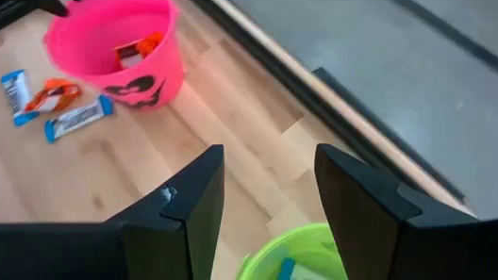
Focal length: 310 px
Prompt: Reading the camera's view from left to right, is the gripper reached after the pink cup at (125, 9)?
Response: yes

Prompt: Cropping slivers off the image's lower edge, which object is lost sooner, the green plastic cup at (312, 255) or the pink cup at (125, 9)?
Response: the green plastic cup

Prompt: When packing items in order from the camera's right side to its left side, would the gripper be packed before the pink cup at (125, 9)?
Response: yes

